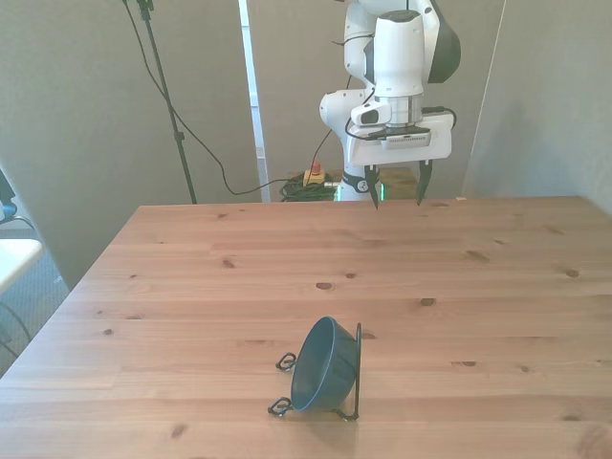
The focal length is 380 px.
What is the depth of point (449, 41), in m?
0.678
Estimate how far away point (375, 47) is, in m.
0.639
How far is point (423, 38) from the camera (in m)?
0.615
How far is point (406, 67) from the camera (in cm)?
61.9
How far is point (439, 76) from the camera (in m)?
0.709
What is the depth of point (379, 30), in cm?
62.0
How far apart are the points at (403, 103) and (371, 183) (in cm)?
16.3
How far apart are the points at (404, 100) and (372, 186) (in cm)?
17.5
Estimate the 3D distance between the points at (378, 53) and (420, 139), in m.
0.172
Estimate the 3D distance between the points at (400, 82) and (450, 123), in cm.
13.1
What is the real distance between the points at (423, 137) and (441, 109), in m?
0.057
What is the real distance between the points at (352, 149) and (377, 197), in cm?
11.6
